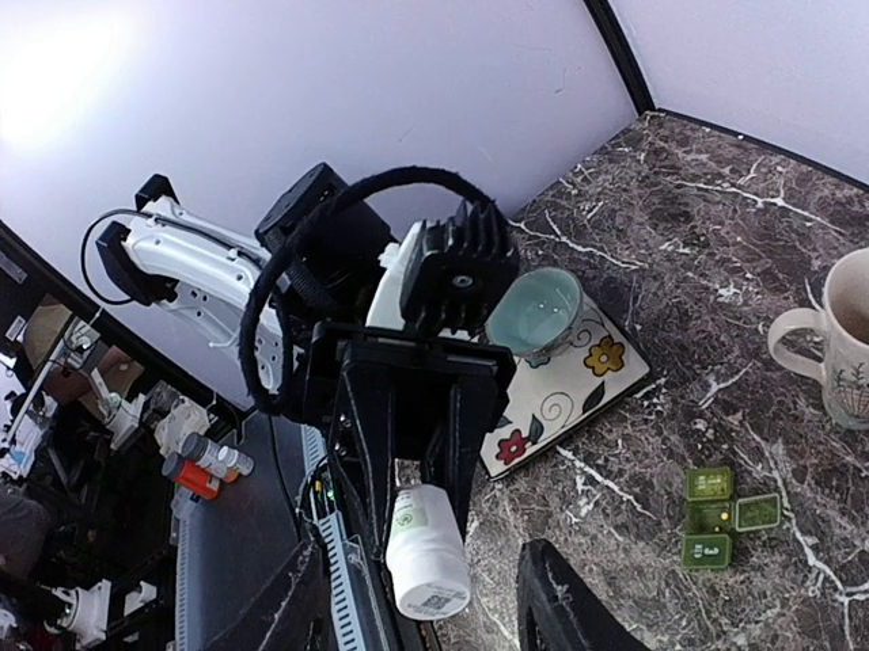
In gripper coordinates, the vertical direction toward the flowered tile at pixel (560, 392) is down.
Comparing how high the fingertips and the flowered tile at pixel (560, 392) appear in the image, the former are lower.
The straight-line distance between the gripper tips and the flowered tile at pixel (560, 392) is 0.43 m.
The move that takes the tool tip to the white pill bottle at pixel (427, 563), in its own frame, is 0.00 m to the right, 0.04 m down and 0.03 m forward.
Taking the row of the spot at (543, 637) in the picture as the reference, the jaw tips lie above it.
